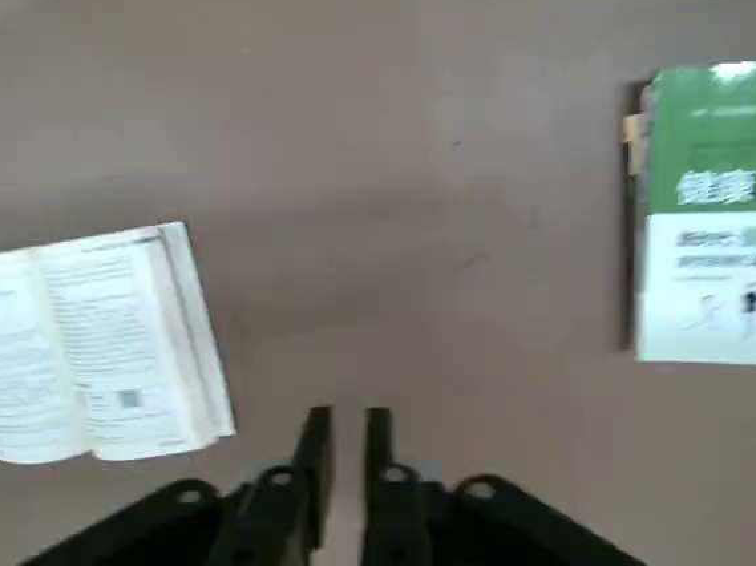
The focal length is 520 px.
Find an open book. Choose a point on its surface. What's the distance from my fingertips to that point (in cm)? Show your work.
Where the fingertips would meet: pixel (352, 429), depth ≈ 15.6 cm
Open book: pixel (88, 340), depth ≈ 54.2 cm
Ahead = object depth - fingertip depth = 54.2 - 15.6 = 38.6 cm
Right of the fingertips ≈ -30.1 cm
Down from the fingertips ≈ 4.2 cm
Total distance = √(ahead² + right² + down²) = √(38.6² + (-30.1)² + 4.2²) = 49.1 cm
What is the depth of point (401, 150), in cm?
47.6
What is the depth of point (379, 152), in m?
0.480
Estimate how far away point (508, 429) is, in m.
0.513
